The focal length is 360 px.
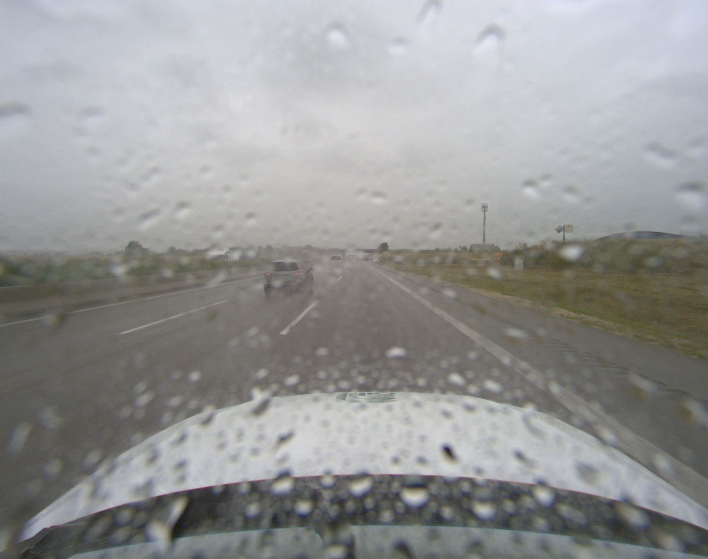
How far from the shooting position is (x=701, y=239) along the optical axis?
30.1m

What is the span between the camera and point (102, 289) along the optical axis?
567 inches

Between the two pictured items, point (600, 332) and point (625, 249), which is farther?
point (625, 249)

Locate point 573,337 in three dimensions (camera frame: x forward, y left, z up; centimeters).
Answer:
(660, -403, -104)

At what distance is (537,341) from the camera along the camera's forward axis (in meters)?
6.34

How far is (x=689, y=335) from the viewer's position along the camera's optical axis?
288 inches

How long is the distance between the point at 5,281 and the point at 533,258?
54435 millimetres

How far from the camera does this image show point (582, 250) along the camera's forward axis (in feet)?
135

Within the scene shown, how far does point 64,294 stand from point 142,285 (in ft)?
14.0

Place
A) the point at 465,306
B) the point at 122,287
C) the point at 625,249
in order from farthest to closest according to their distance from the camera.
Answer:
the point at 625,249 > the point at 122,287 > the point at 465,306

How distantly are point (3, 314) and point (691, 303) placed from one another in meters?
19.8

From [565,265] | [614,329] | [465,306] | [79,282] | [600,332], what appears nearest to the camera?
[600,332]

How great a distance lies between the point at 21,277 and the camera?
11430 mm

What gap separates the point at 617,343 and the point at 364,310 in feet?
19.4

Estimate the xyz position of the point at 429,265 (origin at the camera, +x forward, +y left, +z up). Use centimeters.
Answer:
(5621, -1181, 219)

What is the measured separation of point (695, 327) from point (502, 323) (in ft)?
17.8

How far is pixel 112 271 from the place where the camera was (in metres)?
15.5

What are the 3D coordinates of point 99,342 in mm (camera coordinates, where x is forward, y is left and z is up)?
(6591, 4519, -1099)

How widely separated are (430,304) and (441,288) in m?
5.92

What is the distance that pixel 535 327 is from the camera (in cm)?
763

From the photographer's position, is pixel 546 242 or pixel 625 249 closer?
pixel 625 249

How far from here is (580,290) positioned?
15801 mm

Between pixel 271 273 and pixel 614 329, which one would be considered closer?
pixel 614 329
